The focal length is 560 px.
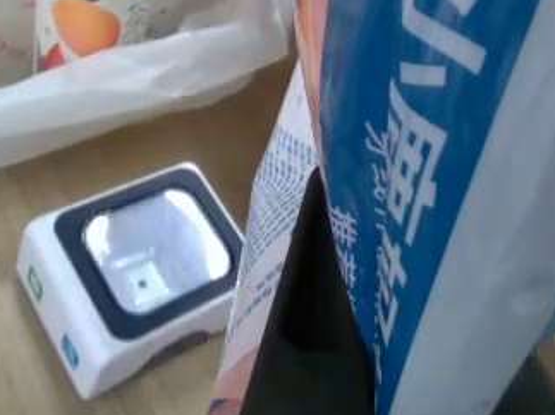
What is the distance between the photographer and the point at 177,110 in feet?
1.29

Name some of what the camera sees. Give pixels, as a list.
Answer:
- scanner (134, 294)
- packet (524, 160)

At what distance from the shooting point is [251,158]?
0.41 metres

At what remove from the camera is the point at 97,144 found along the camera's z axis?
370 mm

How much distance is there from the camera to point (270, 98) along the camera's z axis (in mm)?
447
